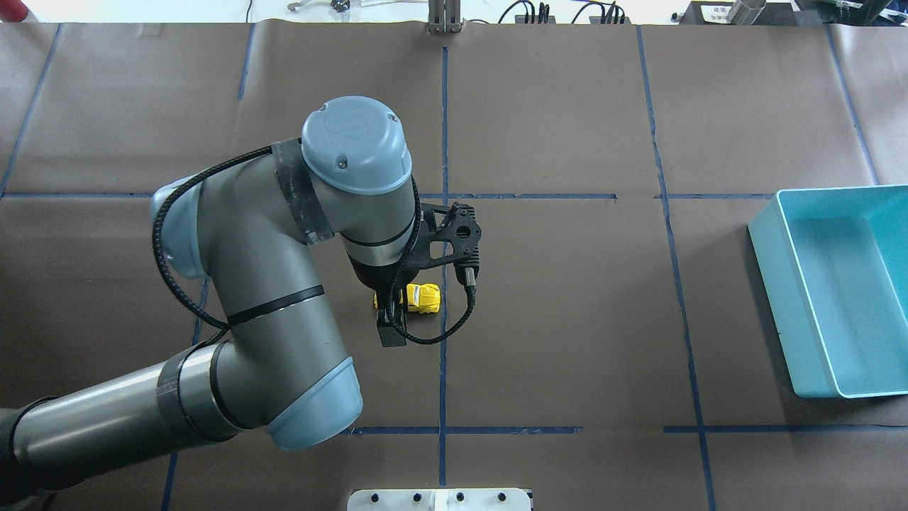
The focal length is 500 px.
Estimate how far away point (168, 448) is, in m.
0.39
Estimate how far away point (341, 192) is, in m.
0.37
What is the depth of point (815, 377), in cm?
73.0
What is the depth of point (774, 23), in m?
1.05
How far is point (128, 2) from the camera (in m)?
1.19
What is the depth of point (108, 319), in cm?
81.5
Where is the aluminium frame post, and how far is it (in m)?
(443, 15), 0.991 m
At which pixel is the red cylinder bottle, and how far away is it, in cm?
(10, 11), 114.1 cm
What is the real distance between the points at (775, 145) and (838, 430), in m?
0.51
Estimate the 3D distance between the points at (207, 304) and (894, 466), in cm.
109.9
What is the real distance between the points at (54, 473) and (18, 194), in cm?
72.9
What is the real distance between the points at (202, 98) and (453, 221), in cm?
73.9
